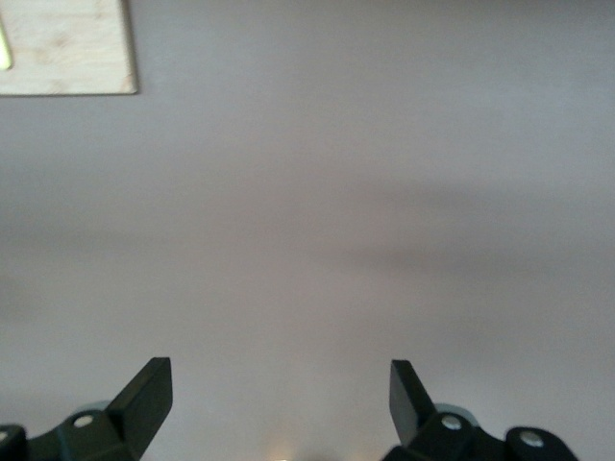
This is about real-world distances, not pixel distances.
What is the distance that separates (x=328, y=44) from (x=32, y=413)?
31.83 inches

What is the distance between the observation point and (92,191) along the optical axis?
550 mm

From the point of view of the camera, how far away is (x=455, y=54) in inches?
19.51

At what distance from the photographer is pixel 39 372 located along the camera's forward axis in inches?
25.45

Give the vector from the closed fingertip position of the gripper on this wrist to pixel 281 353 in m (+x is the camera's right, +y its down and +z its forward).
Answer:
(-0.039, 0.150, 0.475)

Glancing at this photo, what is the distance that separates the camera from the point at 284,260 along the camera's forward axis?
586 mm

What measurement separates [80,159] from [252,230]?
10.57 inches

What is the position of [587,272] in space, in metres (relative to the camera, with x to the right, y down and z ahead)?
(0.449, 0.065, 0.596)

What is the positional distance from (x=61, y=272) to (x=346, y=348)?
0.48m

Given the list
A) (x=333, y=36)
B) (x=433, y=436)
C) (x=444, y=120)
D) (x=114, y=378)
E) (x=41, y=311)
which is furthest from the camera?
(x=114, y=378)

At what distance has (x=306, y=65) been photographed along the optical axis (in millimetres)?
499

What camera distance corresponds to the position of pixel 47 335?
0.62 m

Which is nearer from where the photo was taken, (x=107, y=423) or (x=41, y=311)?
(x=107, y=423)

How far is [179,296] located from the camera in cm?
60.4

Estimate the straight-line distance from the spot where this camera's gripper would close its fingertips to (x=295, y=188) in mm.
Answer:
407

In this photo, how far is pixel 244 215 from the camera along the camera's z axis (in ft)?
1.85

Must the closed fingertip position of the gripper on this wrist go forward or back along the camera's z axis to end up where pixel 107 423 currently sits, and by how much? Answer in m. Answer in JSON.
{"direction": "back", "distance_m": 0.055}

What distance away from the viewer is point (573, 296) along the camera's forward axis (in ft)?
2.00

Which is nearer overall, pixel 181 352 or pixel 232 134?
pixel 232 134

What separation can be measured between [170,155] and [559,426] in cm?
83.8

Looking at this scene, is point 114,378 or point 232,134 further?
point 114,378

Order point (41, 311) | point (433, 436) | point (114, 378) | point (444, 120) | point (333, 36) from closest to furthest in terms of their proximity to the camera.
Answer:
point (433, 436) → point (333, 36) → point (444, 120) → point (41, 311) → point (114, 378)

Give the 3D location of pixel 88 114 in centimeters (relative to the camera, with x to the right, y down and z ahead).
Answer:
(-31.0, -16.5, 51.7)

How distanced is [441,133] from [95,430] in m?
0.53

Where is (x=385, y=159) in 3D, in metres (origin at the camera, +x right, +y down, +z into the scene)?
(0.110, -0.105, 0.539)

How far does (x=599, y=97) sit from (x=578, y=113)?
3.3cm

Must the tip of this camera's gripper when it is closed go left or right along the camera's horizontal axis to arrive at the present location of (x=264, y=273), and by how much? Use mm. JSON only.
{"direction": "left", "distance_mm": 61}
